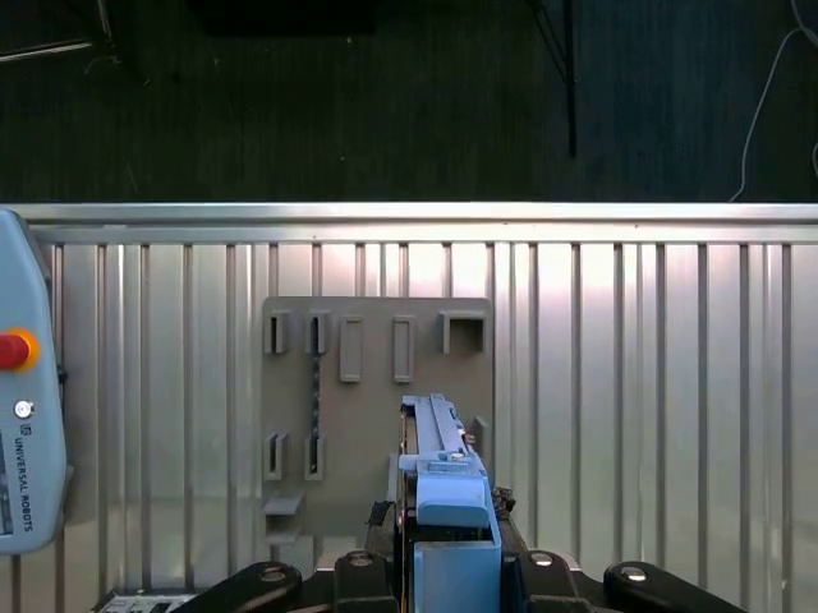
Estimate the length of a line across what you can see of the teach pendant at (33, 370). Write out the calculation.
Physical size ≈ 26.3 cm
Edge pixels: (33, 240), (33, 551)
Size in pixels = 551 - 240 = 311 px
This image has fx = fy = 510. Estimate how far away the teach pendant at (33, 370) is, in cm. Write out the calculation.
Distance = focal length × physical size / size in pixels = 510 × 26.3 / 311 = 43.1 cm
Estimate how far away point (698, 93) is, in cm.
129.8
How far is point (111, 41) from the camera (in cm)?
114.4
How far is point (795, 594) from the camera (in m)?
0.467
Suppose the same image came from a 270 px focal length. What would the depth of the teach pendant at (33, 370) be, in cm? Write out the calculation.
Distance = focal length × physical size / size in pixels = 270 × 26.3 / 311 = 22.8 cm
